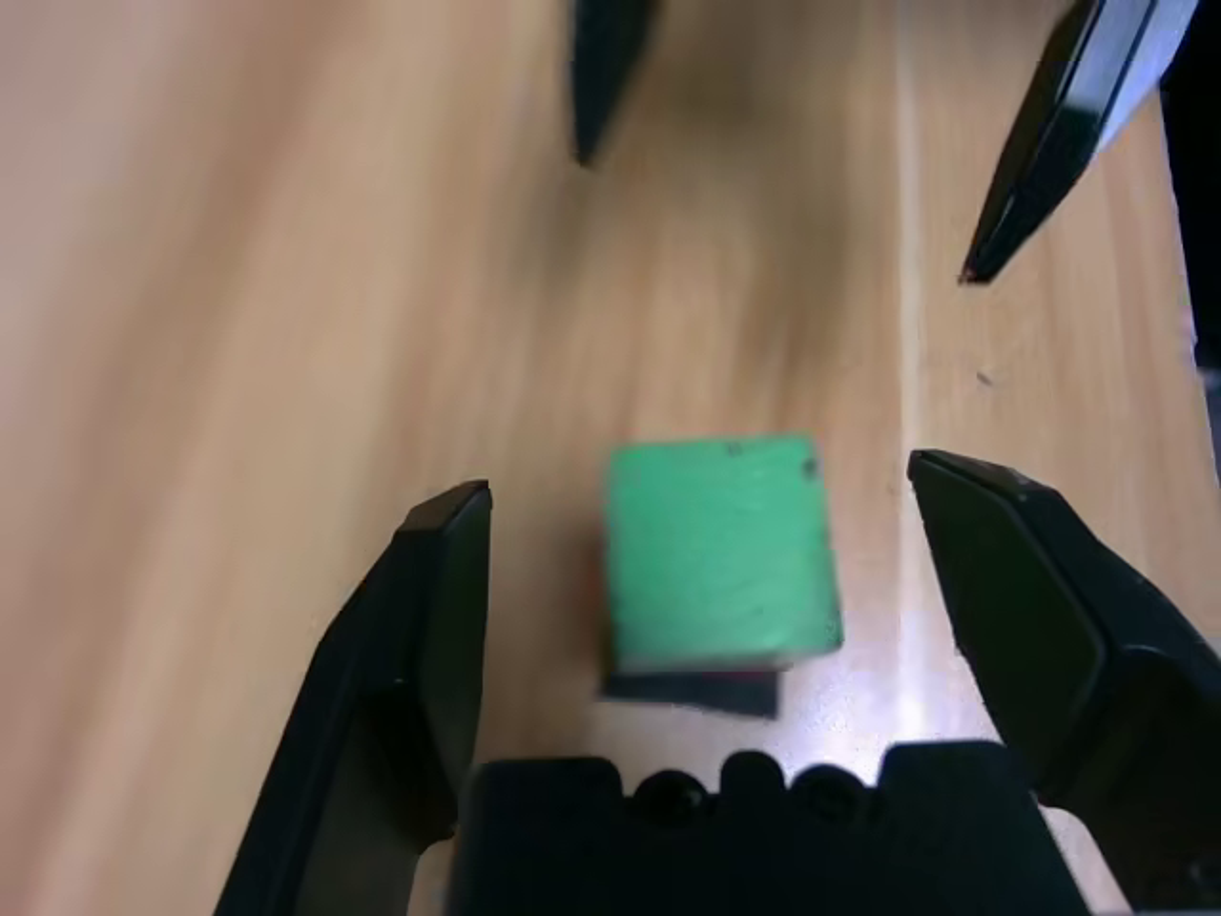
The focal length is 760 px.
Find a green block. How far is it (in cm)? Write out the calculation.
Pixel: (718, 535)
Edge pixels: (712, 442), (729, 668)
Size in pixels = √((729 - 712)² + (668 - 442)²) = 227 px
Physical size ≈ 4.4 cm
Distance from the camera = focal length · physical size / size in pixels = 760 · 4.4 / 227 = 14.7 cm
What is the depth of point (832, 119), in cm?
26.6
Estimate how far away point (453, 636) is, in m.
0.095
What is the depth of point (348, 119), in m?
0.276
